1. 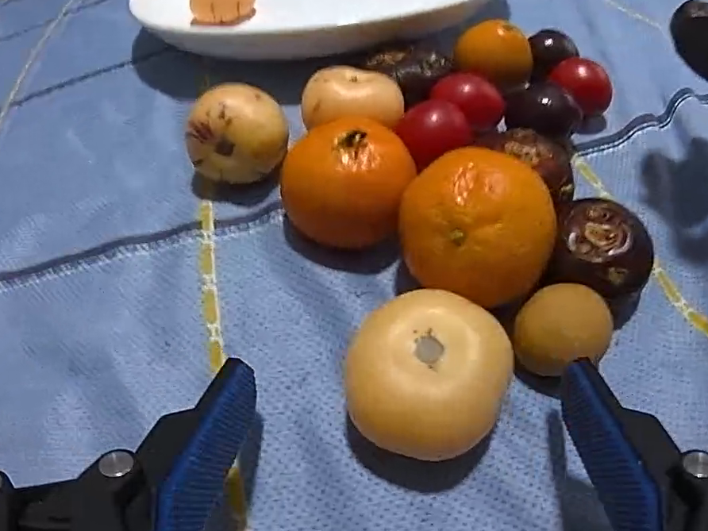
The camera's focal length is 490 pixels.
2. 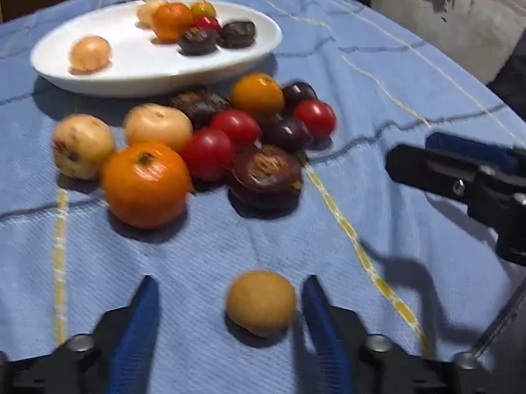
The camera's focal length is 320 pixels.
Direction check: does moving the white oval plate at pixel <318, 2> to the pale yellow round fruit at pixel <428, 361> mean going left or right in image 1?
Right

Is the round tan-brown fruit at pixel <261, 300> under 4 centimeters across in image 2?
Yes

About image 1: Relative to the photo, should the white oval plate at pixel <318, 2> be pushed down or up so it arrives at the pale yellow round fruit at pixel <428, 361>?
Down

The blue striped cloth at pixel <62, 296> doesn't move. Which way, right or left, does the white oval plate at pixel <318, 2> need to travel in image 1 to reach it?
Left

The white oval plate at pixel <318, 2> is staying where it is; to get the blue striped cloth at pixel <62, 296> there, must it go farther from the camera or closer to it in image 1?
Farther

